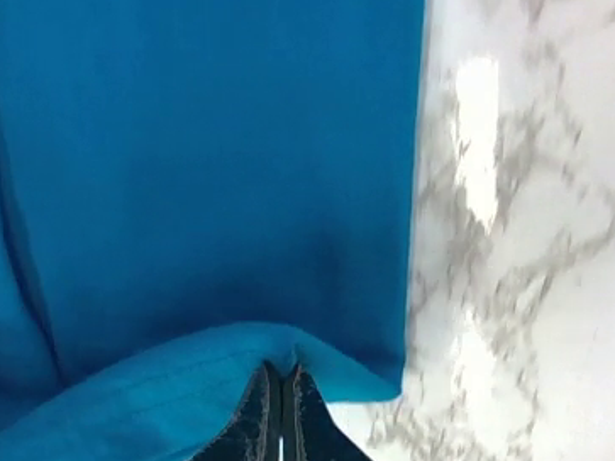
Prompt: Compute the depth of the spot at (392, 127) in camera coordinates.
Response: 7.2 inches.

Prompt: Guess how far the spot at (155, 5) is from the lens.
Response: 7.1 inches.

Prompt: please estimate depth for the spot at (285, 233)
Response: 7.6 inches.

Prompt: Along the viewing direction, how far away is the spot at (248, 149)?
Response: 7.4 inches.

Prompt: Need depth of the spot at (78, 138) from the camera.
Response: 7.6 inches.

